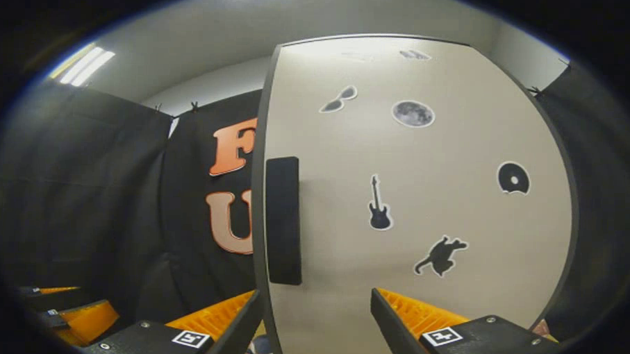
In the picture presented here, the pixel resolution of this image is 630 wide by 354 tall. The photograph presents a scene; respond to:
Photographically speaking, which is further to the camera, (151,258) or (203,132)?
(203,132)

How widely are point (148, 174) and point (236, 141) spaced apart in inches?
17.62

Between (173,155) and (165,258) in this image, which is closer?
(165,258)

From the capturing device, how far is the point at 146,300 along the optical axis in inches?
23.97

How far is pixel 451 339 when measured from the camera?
0.172 feet

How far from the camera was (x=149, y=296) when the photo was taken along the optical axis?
62.0 cm

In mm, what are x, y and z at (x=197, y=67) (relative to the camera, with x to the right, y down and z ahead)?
(-1181, -1335, 1792)

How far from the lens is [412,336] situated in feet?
0.22

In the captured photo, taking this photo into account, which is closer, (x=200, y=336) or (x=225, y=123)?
(x=200, y=336)

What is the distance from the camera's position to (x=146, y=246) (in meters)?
0.68

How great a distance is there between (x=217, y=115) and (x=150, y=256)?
0.83 m

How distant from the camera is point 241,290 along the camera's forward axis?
806 millimetres

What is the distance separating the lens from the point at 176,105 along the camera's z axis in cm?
177.2

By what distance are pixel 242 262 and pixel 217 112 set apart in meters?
0.85

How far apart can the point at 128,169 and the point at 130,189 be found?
0.11 metres

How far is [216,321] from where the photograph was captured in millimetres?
83

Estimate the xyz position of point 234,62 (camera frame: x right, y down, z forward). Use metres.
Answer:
(-0.822, -1.393, 1.928)
